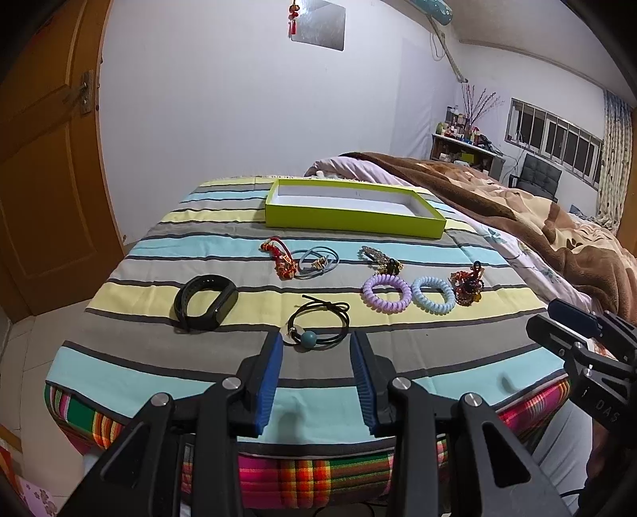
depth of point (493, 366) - 16.7 cm
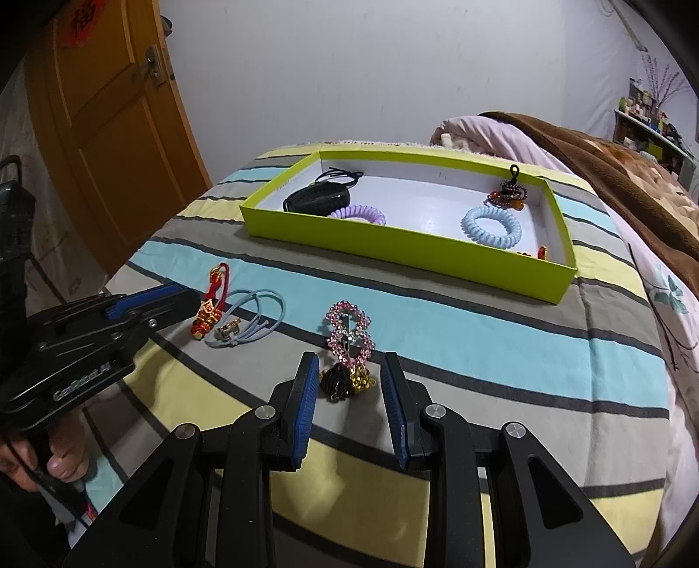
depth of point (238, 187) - 35.3 cm
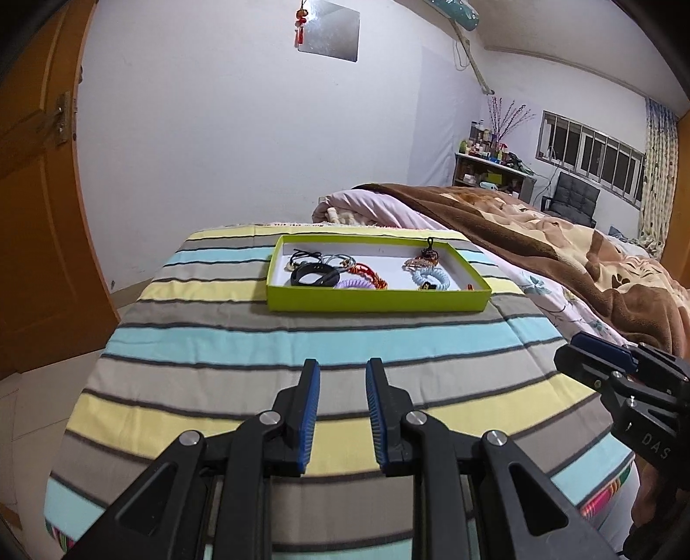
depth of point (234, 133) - 105.1 cm
